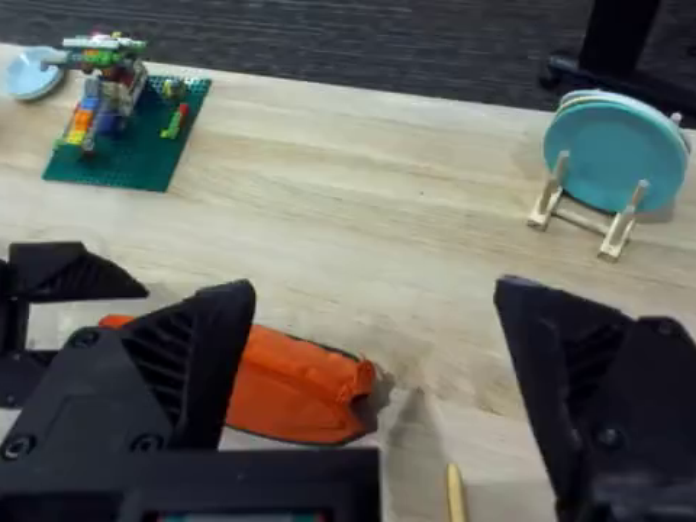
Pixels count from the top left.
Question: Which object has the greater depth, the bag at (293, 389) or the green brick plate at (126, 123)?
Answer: The green brick plate

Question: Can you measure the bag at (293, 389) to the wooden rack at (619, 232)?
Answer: 31.0 centimetres

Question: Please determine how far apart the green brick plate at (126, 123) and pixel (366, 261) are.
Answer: 34.5 centimetres

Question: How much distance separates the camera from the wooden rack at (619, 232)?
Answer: 45.6 centimetres

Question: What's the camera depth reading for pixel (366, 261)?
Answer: 51.1 centimetres

